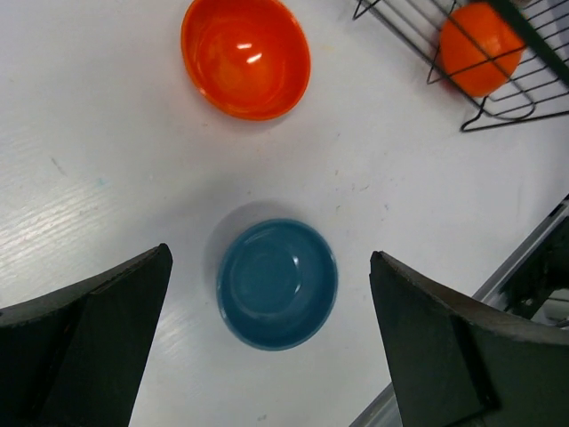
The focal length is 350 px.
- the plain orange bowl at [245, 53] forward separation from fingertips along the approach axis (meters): 0.230
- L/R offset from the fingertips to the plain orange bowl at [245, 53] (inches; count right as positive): -1.2
